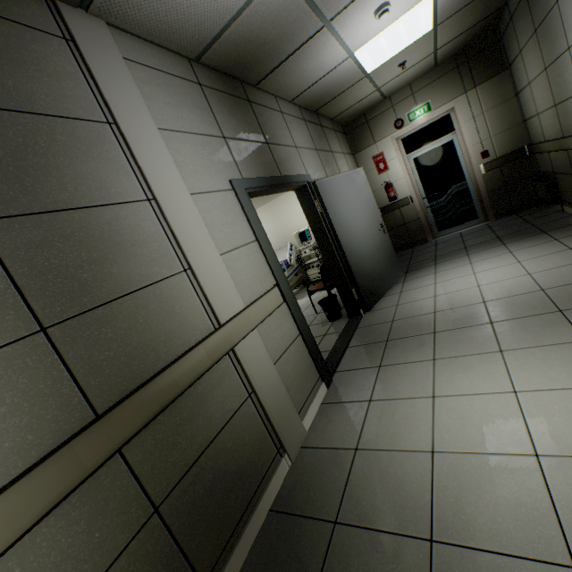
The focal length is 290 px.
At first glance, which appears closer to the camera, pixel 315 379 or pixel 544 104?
pixel 315 379

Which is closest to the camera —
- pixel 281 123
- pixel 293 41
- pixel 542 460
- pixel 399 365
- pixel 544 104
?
pixel 542 460

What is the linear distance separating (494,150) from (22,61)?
7.12 metres

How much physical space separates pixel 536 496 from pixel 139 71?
11.1ft

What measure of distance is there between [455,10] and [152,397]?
5619 millimetres

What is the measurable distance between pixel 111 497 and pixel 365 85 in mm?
6088

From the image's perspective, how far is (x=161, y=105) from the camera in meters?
2.11

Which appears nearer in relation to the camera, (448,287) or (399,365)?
(399,365)

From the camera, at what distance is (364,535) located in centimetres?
147

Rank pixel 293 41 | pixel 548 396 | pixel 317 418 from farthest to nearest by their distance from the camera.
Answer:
pixel 293 41
pixel 317 418
pixel 548 396

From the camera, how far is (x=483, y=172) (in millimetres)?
5859

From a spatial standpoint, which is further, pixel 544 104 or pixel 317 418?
pixel 544 104

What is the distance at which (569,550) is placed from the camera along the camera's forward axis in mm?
1111

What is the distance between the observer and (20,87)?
4.52ft

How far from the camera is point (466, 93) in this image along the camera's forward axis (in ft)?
18.3

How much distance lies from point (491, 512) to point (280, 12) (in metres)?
3.73

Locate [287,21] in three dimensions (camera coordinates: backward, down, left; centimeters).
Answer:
(-260, -241, -1)

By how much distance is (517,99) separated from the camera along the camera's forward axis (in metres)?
5.20

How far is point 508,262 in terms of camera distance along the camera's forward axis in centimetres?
381

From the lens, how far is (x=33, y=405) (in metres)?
1.11

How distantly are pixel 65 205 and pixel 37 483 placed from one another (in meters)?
1.18

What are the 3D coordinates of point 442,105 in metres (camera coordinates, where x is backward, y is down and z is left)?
(-5.81, -3.66, -3.19)

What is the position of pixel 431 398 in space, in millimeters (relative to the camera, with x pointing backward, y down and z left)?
(-2156, 846, -1095)
